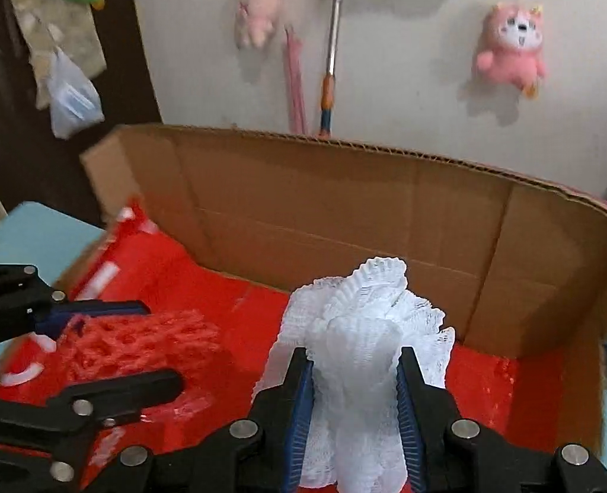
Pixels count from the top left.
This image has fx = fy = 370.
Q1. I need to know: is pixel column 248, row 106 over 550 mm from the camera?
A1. Yes.

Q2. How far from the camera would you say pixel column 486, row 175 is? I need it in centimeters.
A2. Roughly 15.0 cm.

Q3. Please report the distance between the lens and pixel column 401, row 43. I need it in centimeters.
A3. Roughly 89.7 cm.

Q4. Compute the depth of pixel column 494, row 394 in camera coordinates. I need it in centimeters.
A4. Roughly 20.2 cm.

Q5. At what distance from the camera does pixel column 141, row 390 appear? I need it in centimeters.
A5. Roughly 12.6 cm.

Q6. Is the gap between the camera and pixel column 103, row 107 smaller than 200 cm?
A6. Yes.

